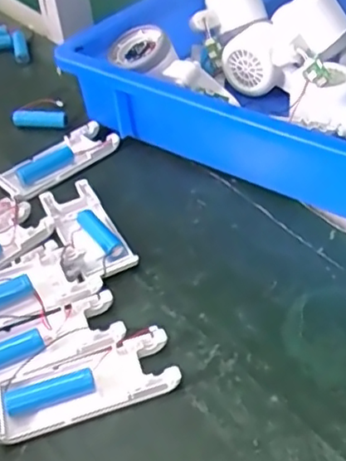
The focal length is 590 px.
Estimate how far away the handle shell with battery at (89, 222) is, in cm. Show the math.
Edges: (49, 191), (107, 277)
Real size ≈ 7.6 cm
Size in the image = √((107 − 49)² + (277 − 191)²) = 104 px
Distance = focal length × real size / size in the image = 590 × 7.6 / 104 = 43.1 cm
